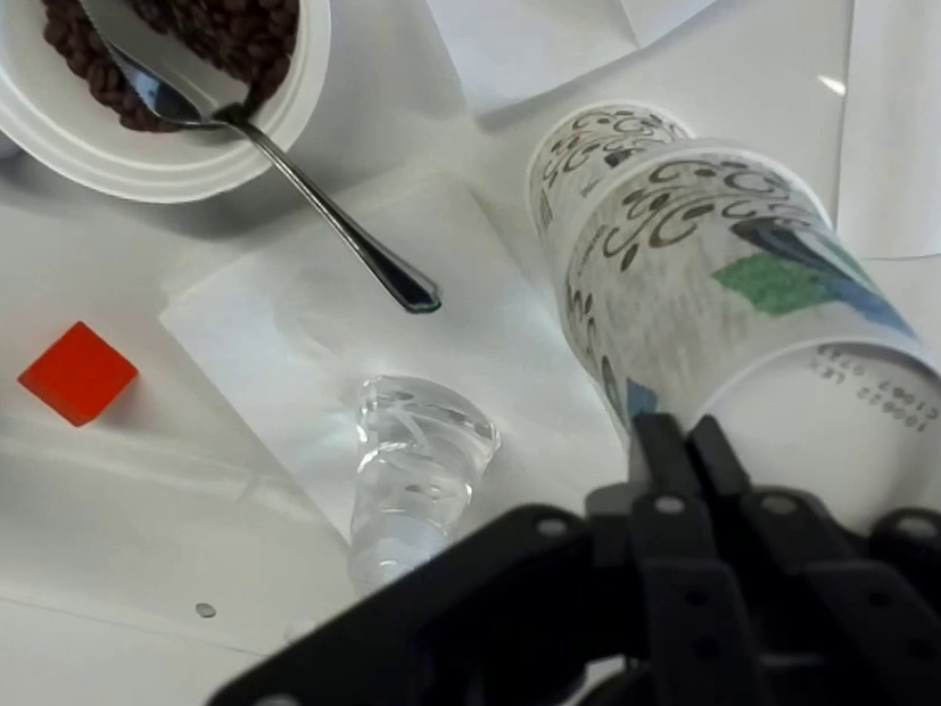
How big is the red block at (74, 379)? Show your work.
True size: about 4.3 cm
Opposite edges: (50, 405), (108, 344)
Apparent size = sqrt((108 - 50)^2 + (405 - 344)^2) = 84 px
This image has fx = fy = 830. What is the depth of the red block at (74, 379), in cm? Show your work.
Depth = focal length * true size / apparent size = 830 * 4.3 / 84 = 42.5 cm
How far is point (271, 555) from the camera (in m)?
0.528
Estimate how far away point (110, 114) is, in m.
0.368
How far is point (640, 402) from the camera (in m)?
0.182
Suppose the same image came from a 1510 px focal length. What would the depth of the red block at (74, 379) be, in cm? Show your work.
Depth = focal length * true size / apparent size = 1510 * 4.3 / 84 = 77.3 cm
